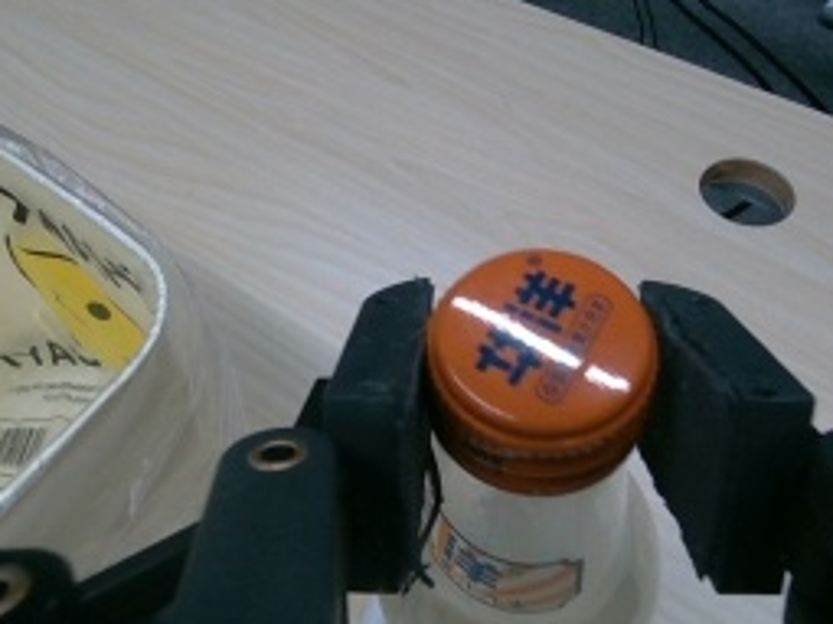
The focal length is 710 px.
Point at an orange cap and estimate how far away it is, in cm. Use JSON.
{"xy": [537, 334], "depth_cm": 8.5}
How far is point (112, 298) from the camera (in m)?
0.220
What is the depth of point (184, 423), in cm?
17.3
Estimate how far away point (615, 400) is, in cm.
8.0
